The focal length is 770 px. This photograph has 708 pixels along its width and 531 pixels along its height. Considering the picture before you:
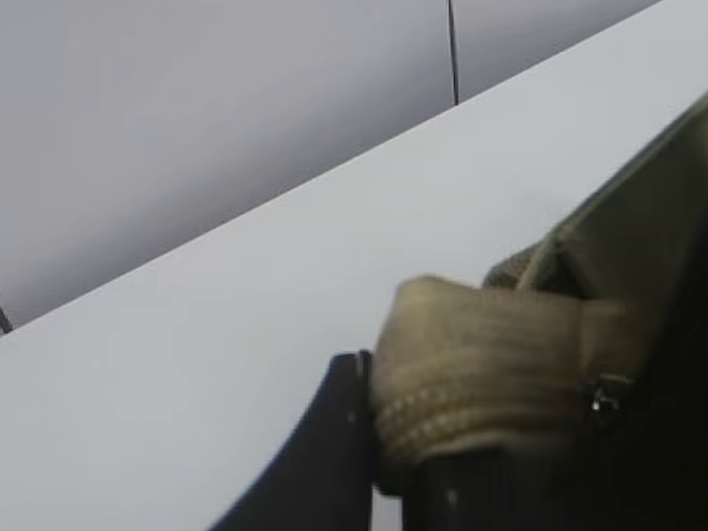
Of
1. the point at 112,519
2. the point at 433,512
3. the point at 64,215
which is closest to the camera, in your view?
the point at 433,512

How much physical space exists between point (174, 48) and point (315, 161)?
0.163 metres

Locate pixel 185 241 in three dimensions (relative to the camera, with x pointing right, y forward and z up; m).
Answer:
(-0.129, 0.601, 0.019)

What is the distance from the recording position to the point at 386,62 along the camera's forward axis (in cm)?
62.1

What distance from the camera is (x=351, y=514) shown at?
80 millimetres

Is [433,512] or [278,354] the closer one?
[433,512]

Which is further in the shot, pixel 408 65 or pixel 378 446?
pixel 408 65

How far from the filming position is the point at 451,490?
3.23 inches

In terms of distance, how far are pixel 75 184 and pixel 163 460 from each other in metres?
0.208

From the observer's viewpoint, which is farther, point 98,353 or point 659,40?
point 659,40

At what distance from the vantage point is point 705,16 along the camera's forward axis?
2.286 feet

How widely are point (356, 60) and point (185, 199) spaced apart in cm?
17.1

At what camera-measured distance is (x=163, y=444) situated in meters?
0.418

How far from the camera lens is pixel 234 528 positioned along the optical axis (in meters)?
0.076

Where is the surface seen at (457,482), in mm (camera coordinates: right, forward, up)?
(11, 83, -23)

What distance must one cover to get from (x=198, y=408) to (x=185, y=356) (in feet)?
0.133

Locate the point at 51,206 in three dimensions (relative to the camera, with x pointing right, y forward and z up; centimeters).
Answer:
(-19.9, 51.9, 4.0)

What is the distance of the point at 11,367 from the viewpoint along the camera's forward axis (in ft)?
1.544

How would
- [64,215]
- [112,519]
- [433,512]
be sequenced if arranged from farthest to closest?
1. [64,215]
2. [112,519]
3. [433,512]

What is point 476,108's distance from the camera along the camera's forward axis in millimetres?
621

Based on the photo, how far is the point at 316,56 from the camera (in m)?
0.580

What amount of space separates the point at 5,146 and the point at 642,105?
45.7 centimetres

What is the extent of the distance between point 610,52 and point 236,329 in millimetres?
418
